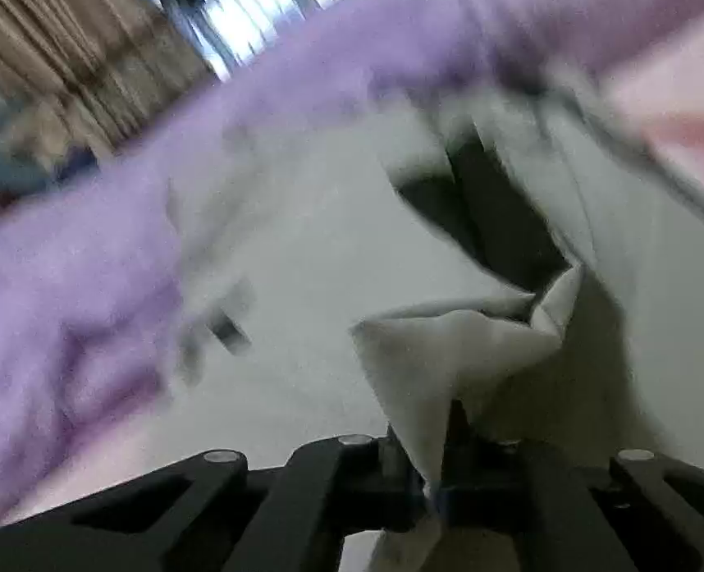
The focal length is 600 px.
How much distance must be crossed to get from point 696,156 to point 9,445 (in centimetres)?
61.6

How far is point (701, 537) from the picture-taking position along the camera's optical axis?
58mm

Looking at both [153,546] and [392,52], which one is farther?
[392,52]

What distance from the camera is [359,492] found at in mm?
90

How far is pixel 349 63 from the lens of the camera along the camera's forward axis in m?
0.516

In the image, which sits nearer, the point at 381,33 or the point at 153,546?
the point at 153,546

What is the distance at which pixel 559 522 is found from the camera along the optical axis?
0.068 meters

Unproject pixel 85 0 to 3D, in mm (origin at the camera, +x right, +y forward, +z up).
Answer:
(-1083, 2053, 1096)

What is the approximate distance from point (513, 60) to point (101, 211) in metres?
0.607

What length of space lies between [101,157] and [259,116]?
189.7 centimetres

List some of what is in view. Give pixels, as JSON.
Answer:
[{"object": "grey garment", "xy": [454, 350]}]

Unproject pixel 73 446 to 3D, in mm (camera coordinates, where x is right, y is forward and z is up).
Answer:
(-265, 519, -149)

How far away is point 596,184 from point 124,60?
2.338 metres

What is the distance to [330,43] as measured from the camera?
570 mm

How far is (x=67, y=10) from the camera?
6.757 feet

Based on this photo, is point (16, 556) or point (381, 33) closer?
point (16, 556)

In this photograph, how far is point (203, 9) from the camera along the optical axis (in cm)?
330.9

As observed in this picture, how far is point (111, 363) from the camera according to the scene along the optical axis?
512mm
